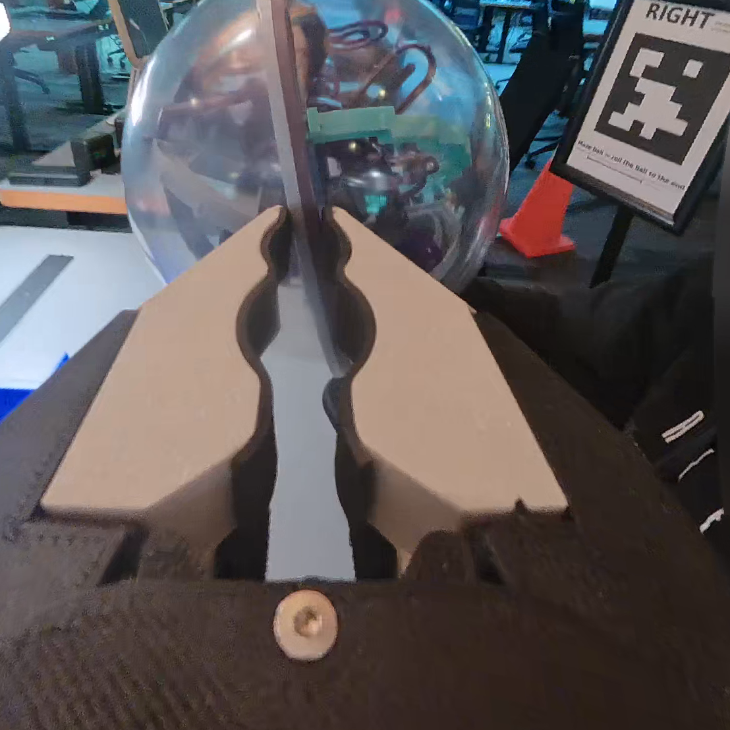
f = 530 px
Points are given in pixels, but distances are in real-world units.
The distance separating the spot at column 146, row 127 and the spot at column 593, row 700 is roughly 16.4 cm.
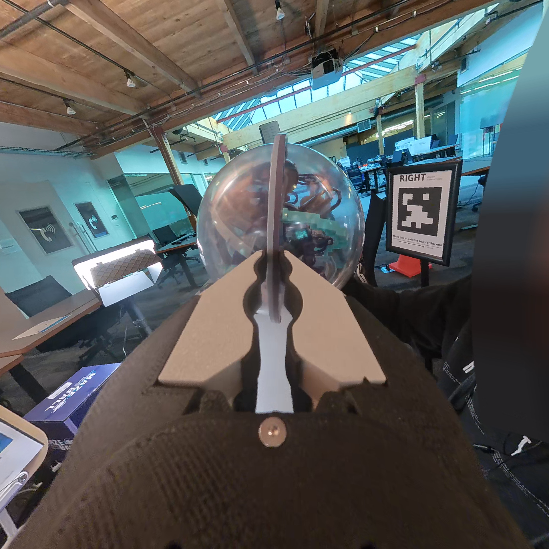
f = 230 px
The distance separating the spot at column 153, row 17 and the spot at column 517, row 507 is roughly 464.6 cm.
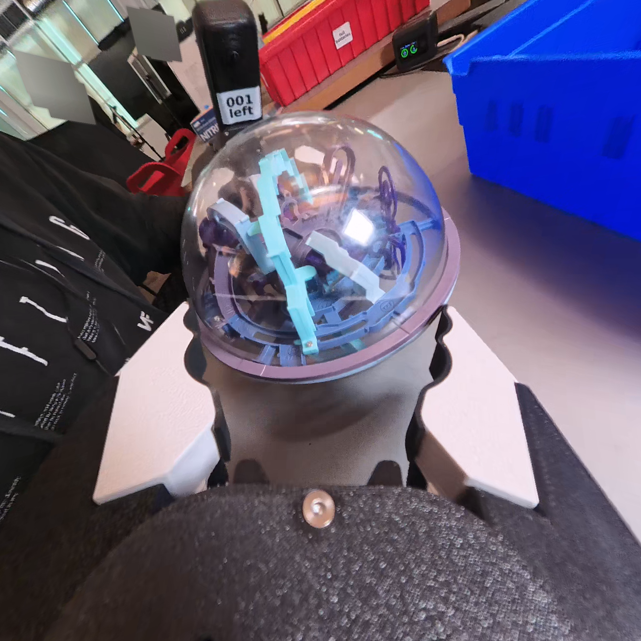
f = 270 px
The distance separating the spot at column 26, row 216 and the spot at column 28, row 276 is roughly 8.3 cm.
